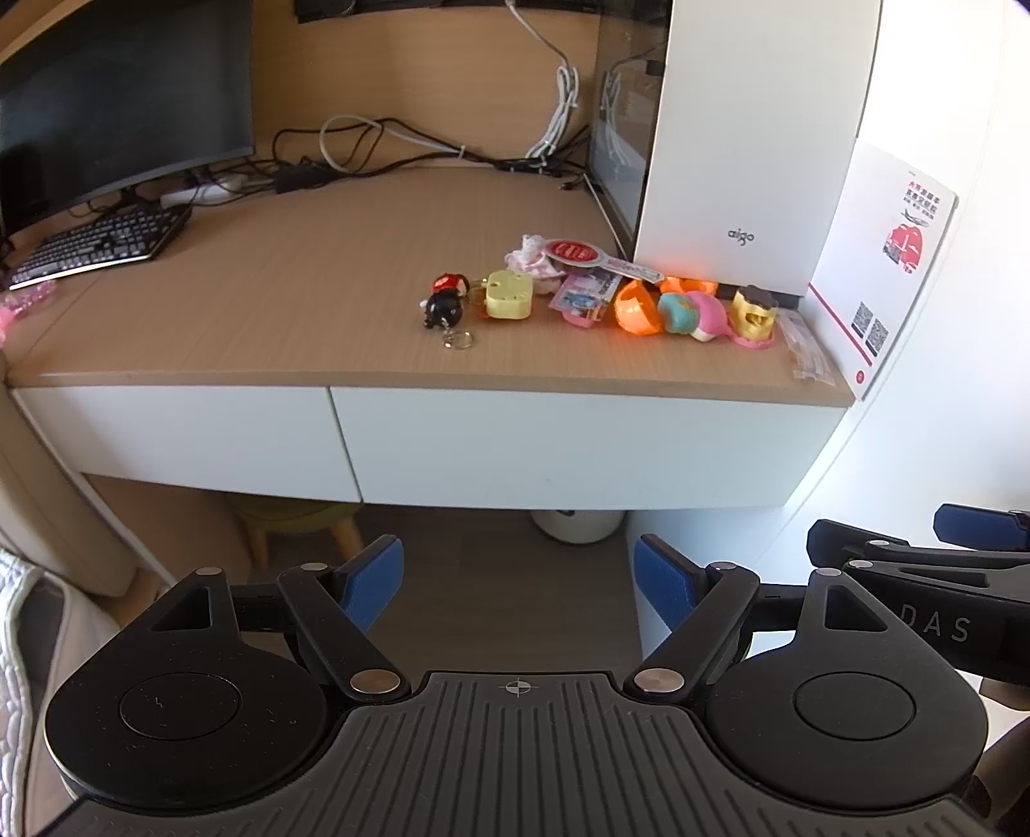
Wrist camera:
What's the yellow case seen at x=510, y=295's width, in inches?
1.5 in.

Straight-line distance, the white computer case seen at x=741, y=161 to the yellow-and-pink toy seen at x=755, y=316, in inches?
5.7 in.

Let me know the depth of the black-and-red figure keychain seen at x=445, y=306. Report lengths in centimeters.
38.8 cm.

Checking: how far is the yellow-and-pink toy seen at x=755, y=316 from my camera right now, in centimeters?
40.3 cm.

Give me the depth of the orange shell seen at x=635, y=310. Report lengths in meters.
0.386 m.

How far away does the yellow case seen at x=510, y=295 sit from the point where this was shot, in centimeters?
39.7 cm.

